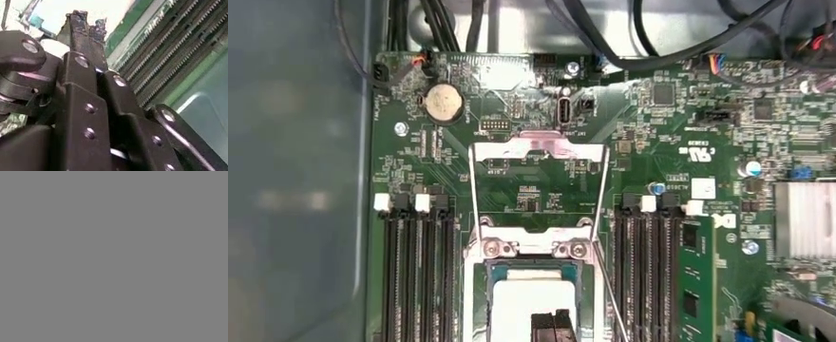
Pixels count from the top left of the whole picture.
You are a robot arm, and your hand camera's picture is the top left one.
Measured in 3D, the distance from pixel (16,9) to pixel (89,118) is 12.1 centimeters.
Measured in 3D, the distance from pixel (175,121) to pixel (217,68) is 11.1 centimeters.
Pixel (171,13) and pixel (185,149) sit about 10.8 centimeters from each other.
The range from the camera to pixel (171,13) is 20.2 centimeters.
The camera depth at pixel (16,9) is 18.8 centimeters.
The camera is separated from pixel (217,68) by 22.4 centimeters.
Seen from the camera, pixel (41,25) lies further off than pixel (185,149) by about 7.9 centimeters.
From the lens, pixel (175,121) is about 12.4 centimeters away.
